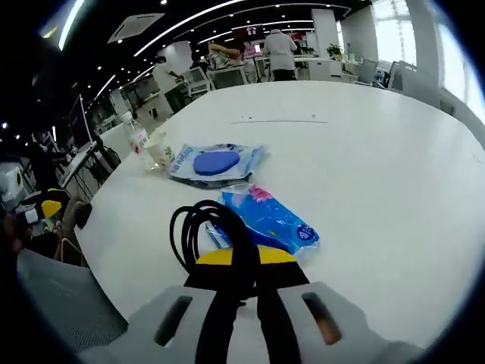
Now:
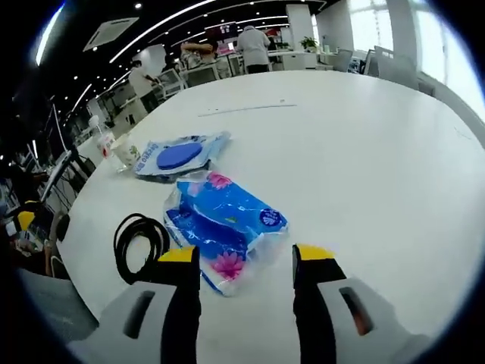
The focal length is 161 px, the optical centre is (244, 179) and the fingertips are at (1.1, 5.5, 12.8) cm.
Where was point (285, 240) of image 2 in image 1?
[317, 253]
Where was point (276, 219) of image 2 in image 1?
[310, 234]
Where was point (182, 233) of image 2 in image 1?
[223, 239]
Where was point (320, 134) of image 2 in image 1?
[349, 156]
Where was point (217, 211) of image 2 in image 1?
[259, 223]
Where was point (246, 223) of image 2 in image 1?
[287, 236]
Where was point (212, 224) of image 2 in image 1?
[255, 233]
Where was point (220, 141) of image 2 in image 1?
[259, 154]
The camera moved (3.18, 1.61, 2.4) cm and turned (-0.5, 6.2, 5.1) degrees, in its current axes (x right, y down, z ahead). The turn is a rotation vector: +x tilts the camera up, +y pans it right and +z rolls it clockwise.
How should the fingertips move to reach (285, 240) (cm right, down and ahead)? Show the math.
Same point in image 1: (317, 253)
Lens distortion: too large to triangulate
Estimated depth ≈ 15.2 cm
Right of the camera ≈ 4.2 cm
Down from the camera ≈ 6.2 cm
From the fingertips = (right, down, depth) - fingertips = (4.2, 6.2, 15.2) - (1.1, 5.5, 12.8) = (3.1, 0.7, 2.4) cm
Between the fingers? no
